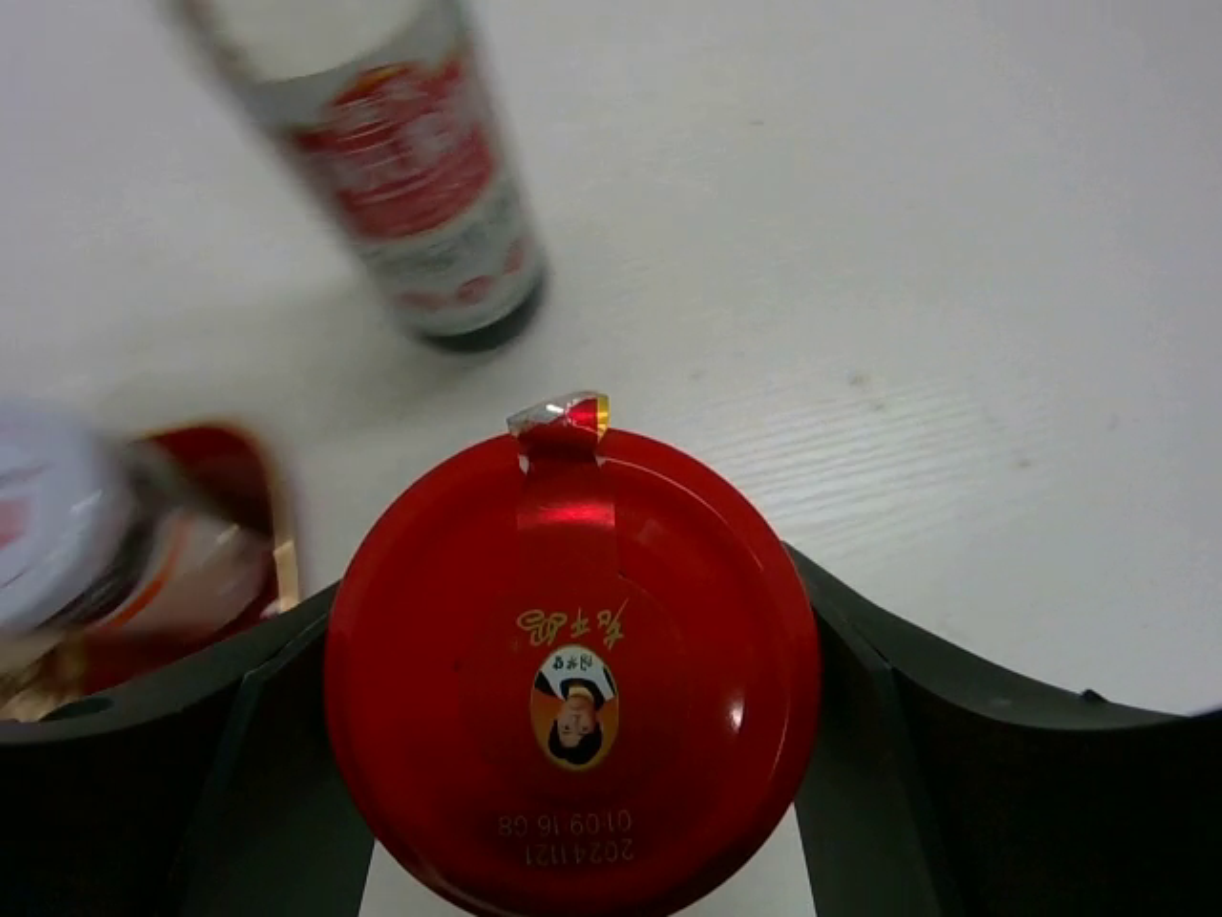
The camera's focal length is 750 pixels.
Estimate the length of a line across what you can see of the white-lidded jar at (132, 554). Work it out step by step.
Real size ≈ 5.8 cm
Edges: (131, 636), (135, 445)
Size in pixels = √((135 − 131)² + (636 − 445)²) = 191 px
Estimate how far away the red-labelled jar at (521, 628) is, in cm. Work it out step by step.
Real size ≈ 6.2 cm
Edges: (395, 502), (750, 857)
Size in pixels = √((750 − 395)² + (857 − 502)²) = 502 px
Depth = focal length × real size ÷ size in pixels = 750 × 6.2 ÷ 502 = 9.3 cm
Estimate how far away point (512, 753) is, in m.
0.087
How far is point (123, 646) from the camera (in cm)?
27.7
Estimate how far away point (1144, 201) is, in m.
0.300
